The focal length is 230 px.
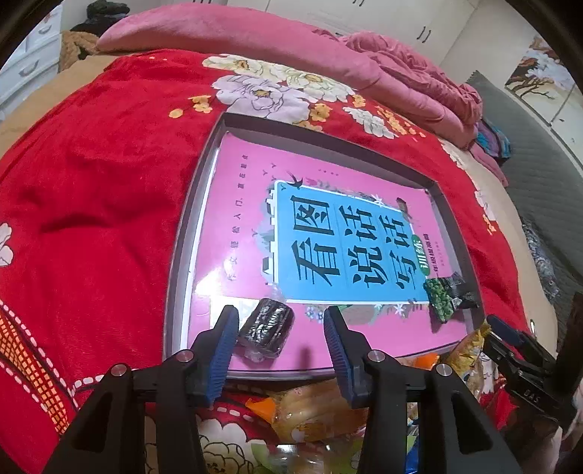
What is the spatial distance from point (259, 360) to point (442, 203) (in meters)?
0.308

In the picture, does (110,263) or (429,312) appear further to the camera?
(429,312)

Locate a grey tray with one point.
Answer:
[183,257]

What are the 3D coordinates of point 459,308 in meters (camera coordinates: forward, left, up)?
(0.190, -0.179, -0.072)

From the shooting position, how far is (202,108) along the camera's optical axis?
0.790ft

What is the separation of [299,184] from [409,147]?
0.852ft

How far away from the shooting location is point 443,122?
62.8 centimetres

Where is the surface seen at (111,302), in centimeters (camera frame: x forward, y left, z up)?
(10.9, 11.2, -3.9)

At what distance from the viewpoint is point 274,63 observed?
1.316ft

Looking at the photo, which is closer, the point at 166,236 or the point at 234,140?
the point at 166,236

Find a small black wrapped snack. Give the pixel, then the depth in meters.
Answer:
(266, 328), 0.117 meters

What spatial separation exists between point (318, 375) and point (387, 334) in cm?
8.6

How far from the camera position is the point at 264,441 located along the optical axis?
10.0cm

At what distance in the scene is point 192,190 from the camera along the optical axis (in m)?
0.148

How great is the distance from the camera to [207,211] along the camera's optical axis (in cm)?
17.0

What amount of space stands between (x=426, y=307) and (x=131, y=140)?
339mm

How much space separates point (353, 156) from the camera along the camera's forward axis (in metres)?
0.263

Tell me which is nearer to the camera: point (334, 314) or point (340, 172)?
point (334, 314)

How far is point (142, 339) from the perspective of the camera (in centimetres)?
10.5
